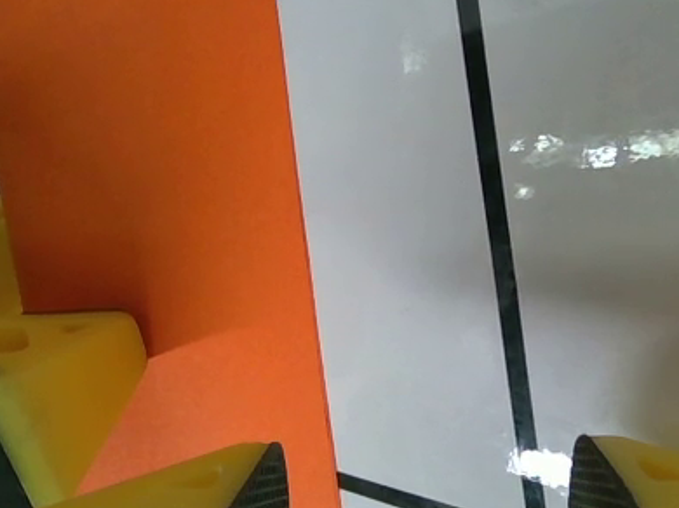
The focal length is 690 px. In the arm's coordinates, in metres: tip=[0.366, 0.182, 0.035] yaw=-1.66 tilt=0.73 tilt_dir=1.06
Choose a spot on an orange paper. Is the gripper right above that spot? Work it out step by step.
Orange paper: pixel (122, 14)
Where the gripper would land: (520, 412)
Offset right in the picture ≈ -0.092 m
Offset up in the picture ≈ 0.069 m
Picture right, in the arm's axes = (cos(yaw), sin(yaw)) = (cos(-1.66), sin(-1.66)) = (-0.089, -0.996)
Picture up, in the arm's axes = (-sin(yaw), cos(yaw)) = (0.996, -0.089)
Move = offset right * picture right + offset up * picture up = -0.092 * (-0.089, -0.996) + 0.069 * (0.996, -0.089) = (0.077, 0.085) m
New position = tip + move = (0.366, 0.182) + (0.077, 0.085) = (0.443, 0.267) m
Length of the move = sqrt(0.077^2 + 0.085^2) = 0.115 m
Lined up (within 0.02 m)? 0.115 >= 0.02, so no
